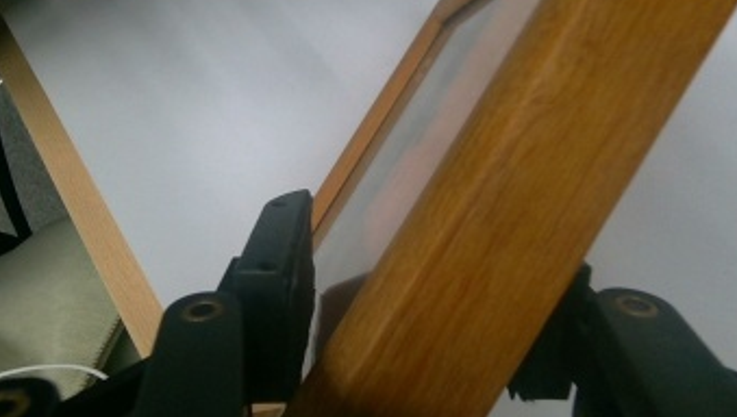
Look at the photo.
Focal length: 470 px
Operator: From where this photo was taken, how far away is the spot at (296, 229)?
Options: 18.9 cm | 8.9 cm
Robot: 8.9 cm
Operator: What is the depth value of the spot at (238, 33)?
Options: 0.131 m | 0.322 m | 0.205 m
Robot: 0.205 m
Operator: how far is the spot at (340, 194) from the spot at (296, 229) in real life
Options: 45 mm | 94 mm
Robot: 94 mm
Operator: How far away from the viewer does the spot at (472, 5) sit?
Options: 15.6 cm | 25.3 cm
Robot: 15.6 cm
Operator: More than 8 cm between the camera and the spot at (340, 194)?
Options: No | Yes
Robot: Yes
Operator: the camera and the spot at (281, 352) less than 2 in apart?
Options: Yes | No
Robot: No
